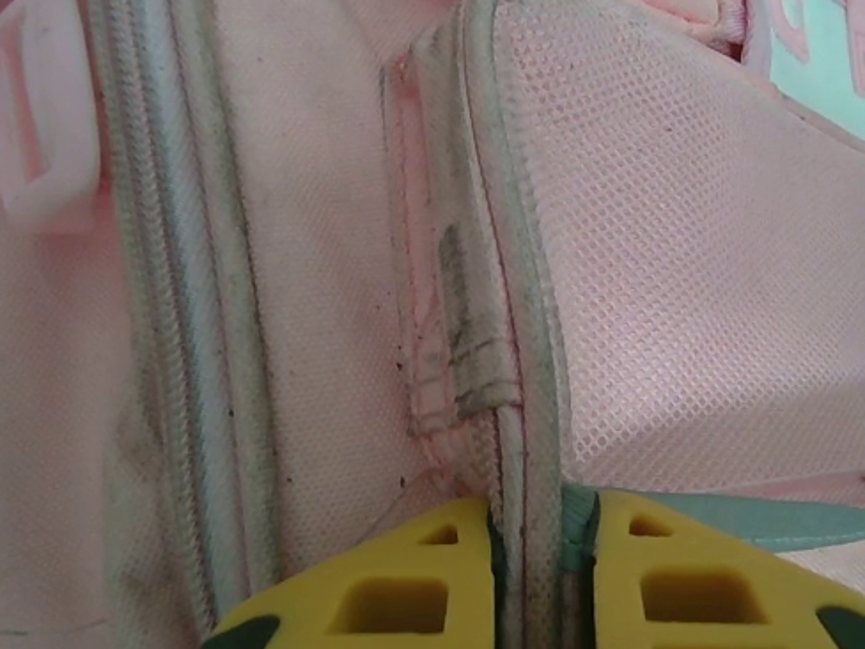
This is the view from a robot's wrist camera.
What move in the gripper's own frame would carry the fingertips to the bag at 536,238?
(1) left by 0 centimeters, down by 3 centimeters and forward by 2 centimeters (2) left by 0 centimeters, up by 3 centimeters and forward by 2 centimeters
2
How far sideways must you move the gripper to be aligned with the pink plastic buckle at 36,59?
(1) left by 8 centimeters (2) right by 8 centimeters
1
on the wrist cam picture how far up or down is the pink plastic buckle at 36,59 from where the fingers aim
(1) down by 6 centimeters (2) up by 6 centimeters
2
